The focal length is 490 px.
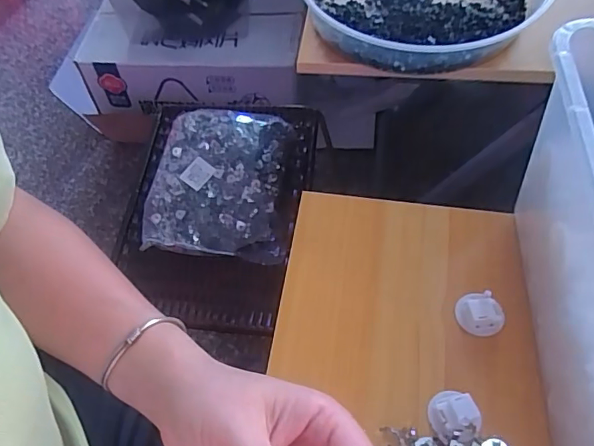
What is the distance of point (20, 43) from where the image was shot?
65.27 inches

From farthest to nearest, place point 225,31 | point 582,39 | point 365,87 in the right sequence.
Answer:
point 365,87
point 225,31
point 582,39

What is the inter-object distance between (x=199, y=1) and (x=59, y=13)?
976mm

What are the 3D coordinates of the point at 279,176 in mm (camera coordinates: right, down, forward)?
(-28, -59, 662)

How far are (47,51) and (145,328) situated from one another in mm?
1641

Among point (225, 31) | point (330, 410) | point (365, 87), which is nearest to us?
point (330, 410)

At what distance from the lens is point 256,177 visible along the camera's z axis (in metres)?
0.63

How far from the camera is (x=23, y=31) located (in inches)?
67.64

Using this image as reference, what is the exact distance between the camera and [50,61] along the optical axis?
5.008 ft

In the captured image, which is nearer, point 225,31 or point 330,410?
point 330,410

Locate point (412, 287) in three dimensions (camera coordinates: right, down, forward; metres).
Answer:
(0.086, 0.052, 0.390)

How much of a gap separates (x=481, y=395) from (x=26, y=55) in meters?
1.77

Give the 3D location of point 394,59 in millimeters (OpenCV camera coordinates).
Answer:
(82, -143, 465)

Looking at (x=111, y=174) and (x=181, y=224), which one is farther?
(x=111, y=174)

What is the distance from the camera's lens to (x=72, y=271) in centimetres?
28.9

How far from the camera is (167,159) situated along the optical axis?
66.3 centimetres

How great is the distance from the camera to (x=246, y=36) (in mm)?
1050

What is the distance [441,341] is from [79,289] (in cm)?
25.8

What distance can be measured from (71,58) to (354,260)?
1017 mm

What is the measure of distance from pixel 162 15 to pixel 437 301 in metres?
0.96

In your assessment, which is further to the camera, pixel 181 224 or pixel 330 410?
pixel 181 224

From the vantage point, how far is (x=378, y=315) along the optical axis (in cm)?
37.7

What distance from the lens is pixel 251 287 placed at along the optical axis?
1.953 ft
